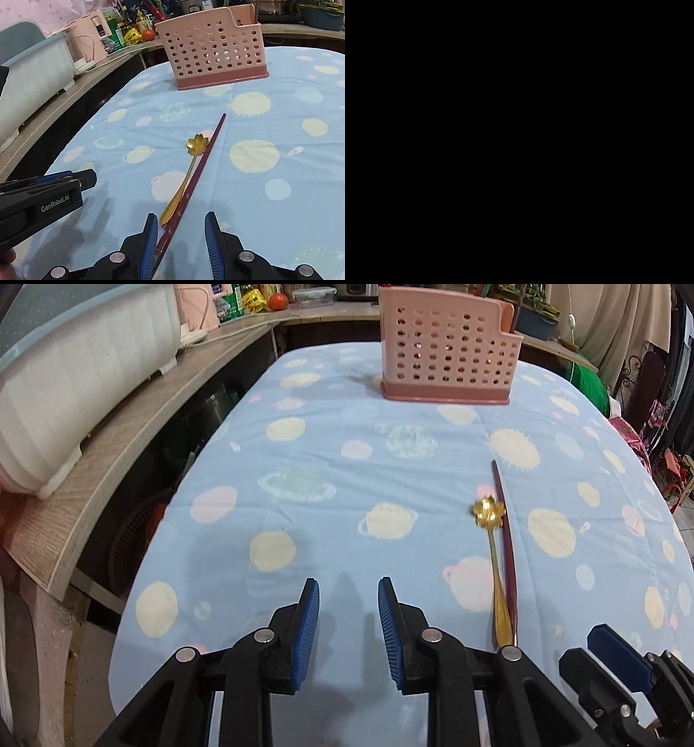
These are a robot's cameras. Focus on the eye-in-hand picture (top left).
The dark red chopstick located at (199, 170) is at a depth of 20.5 centimeters.
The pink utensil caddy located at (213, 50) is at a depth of 33.3 centimeters.
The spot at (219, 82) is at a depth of 36.5 centimeters.
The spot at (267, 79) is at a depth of 32.6 centimeters.
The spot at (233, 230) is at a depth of 14.3 centimeters.
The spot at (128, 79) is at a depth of 84.9 centimeters.
